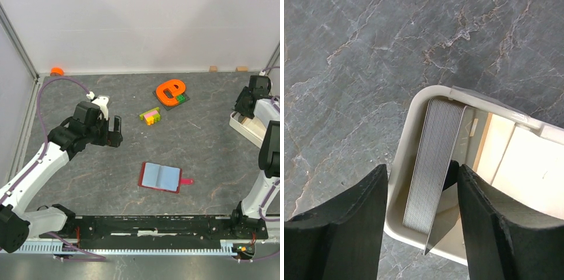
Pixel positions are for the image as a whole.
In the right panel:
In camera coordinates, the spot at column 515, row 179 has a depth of 20 cm.
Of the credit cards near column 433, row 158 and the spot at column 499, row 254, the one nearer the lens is the spot at column 499, row 254.
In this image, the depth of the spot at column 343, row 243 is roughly 7 cm.
